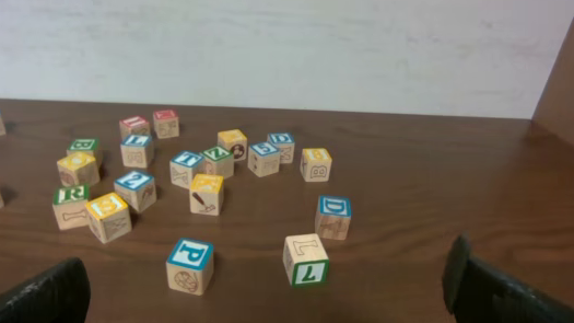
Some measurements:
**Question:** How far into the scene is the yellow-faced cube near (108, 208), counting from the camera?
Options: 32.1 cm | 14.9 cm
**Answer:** 32.1 cm

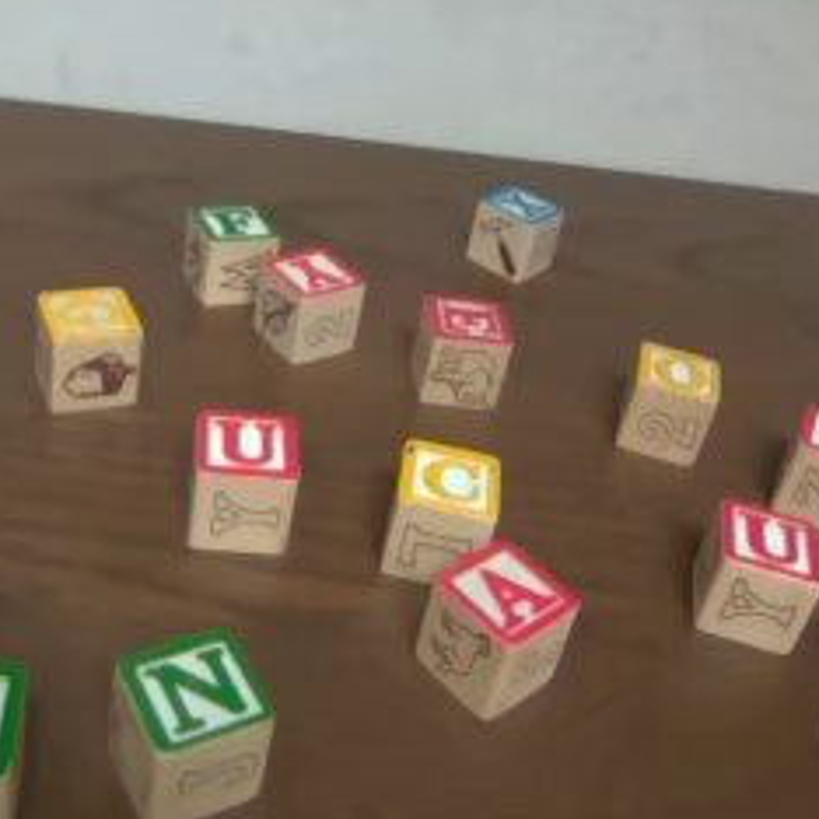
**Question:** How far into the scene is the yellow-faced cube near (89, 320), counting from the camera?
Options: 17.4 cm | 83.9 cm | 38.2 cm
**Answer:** 38.2 cm

